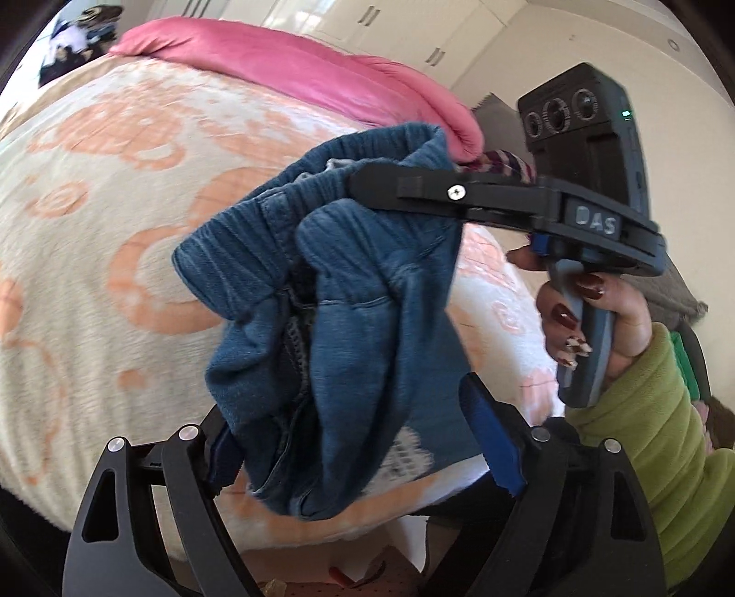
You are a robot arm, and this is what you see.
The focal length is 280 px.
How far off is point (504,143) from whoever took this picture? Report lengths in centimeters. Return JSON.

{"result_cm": 155.1}

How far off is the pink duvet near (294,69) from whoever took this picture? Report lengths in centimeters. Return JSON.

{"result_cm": 56.7}

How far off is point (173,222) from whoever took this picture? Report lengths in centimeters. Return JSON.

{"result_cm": 18.9}

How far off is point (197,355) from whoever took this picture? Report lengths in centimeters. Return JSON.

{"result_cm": 14.7}

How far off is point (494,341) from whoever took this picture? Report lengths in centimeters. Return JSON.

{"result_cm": 34.6}

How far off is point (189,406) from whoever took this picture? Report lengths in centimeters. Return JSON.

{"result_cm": 12.8}

